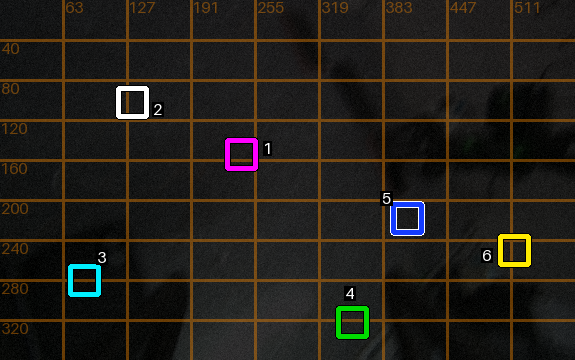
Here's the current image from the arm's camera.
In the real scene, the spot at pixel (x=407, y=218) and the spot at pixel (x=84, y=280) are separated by 21 inches, point to point.
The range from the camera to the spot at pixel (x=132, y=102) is 10 inches.
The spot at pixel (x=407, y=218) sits 18 inches from the camera.
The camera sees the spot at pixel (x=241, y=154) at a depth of 12 inches.
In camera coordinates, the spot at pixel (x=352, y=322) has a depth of 12 inches.
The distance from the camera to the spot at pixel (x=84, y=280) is 7 inches.
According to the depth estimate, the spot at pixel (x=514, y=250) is 21 inches from the camera.
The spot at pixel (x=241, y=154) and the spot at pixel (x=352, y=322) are 12 inches apart.
